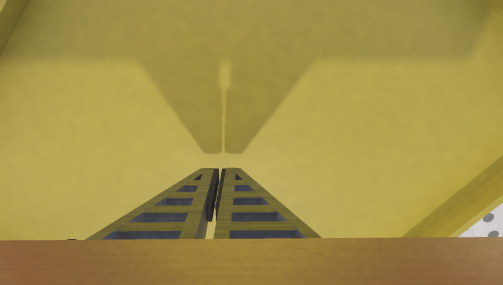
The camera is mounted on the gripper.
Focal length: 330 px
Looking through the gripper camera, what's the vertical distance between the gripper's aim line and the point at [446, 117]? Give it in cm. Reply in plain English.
Shift 1.8 centimeters up to line up.
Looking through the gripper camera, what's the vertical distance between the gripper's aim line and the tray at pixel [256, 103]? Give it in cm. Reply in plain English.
Shift 2.3 centimeters up to line up.
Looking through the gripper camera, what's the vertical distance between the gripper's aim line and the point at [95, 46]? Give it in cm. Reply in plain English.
Shift 4.2 centimeters up to line up.
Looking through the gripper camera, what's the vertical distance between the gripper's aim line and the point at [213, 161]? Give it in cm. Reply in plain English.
Shift 0.1 centimeters up to line up.
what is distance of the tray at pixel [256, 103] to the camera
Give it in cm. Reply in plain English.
It's roughly 11.4 centimeters from the lens.
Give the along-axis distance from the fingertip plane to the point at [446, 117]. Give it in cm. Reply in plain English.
0.8 centimeters or so.
